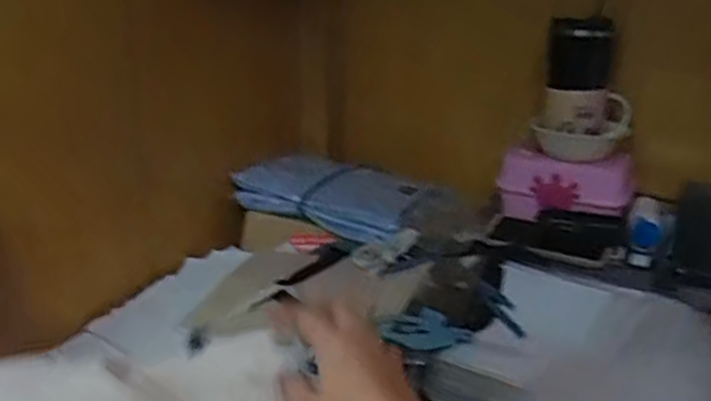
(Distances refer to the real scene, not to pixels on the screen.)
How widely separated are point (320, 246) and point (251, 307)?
0.654 feet

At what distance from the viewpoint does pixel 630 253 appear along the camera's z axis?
0.933m

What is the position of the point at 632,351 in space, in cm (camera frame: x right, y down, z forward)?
(29.7, 16.2, 76.7)

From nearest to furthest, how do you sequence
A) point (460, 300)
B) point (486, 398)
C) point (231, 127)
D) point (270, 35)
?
1. point (486, 398)
2. point (460, 300)
3. point (270, 35)
4. point (231, 127)

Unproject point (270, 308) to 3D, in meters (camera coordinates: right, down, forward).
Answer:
(-0.097, 0.125, 0.823)

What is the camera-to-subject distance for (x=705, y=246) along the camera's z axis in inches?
35.93

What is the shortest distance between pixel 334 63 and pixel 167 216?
1.251 feet

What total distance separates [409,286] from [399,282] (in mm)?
14

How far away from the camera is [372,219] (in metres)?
0.950

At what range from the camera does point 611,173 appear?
96.6 cm

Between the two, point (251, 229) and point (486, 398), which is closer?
point (486, 398)

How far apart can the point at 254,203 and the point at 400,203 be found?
0.210m

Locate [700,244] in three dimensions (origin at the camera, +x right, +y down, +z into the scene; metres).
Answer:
(0.441, 0.056, 0.914)

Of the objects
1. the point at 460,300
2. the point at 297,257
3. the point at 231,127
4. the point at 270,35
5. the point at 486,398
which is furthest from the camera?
the point at 231,127

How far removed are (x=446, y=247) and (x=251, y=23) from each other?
49.6 centimetres

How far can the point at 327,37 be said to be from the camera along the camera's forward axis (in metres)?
1.112

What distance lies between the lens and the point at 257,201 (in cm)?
103.3

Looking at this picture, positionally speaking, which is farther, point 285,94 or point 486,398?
point 285,94

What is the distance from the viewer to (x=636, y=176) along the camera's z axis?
101.7 cm

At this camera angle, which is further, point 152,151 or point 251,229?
point 251,229

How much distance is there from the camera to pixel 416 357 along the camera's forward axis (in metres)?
0.723

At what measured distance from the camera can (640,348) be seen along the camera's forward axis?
76.8 cm

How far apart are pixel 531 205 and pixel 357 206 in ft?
0.785
